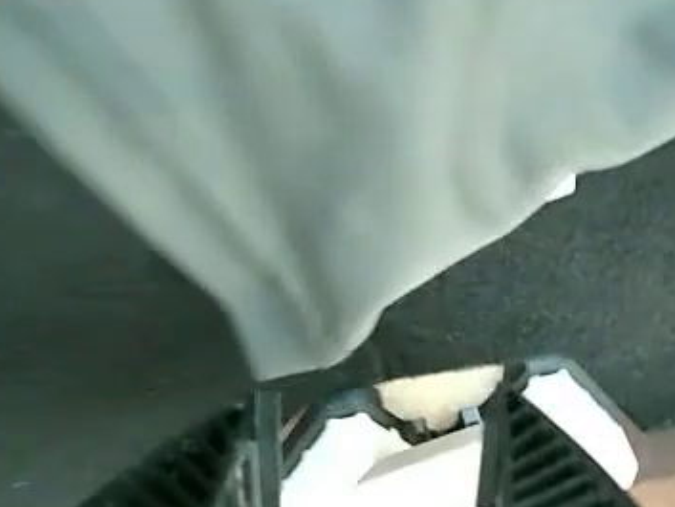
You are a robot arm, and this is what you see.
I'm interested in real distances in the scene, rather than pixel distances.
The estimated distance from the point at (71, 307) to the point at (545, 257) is 4.1 inches.
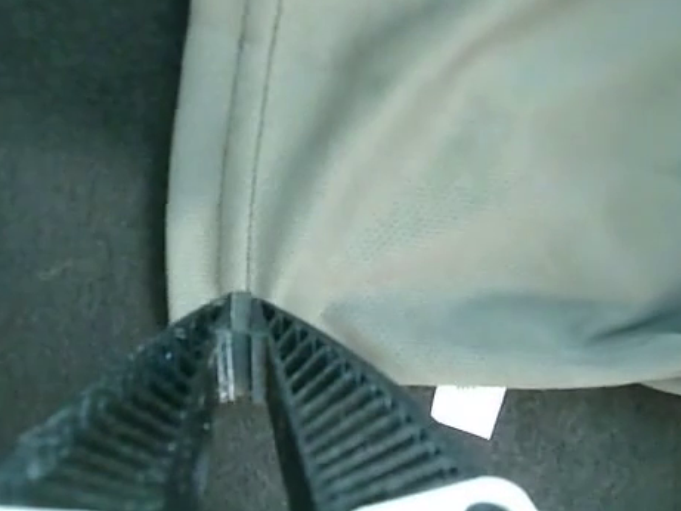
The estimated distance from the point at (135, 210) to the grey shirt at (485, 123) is 3.7 inches.
